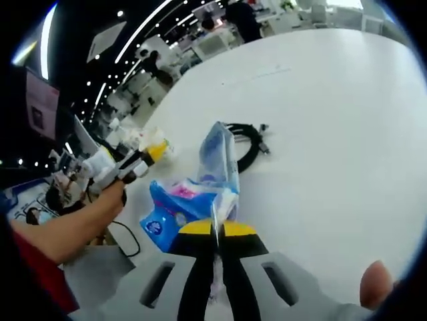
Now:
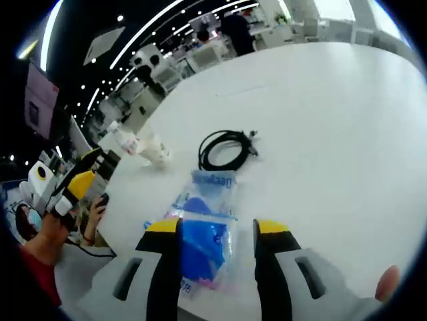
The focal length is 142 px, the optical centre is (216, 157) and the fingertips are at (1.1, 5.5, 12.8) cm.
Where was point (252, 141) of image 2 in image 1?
[263, 137]
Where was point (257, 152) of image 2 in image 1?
[268, 149]
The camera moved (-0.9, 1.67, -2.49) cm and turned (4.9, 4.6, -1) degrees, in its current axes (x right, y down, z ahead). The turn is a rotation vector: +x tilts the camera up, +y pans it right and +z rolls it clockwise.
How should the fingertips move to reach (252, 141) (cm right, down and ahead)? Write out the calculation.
Match in image 1: (263, 137)
Lens distortion: small
Without the rotation = (263, 137) rotated by (-4.9, -4.6, 1) degrees = (251, 150)
Parallax in y = 150 − 141 = 9 px, too small to triangulate
Depth by eye ≈ 27.5 cm
Right of the camera ≈ 7.3 cm
Down from the camera ≈ -3.2 cm
From the fingertips = (right, down, depth) − fingertips = (7.3, -3.2, 27.5) − (1.1, 5.5, 12.8) = (6.2, -8.7, 14.7) cm
Between the fingers? no
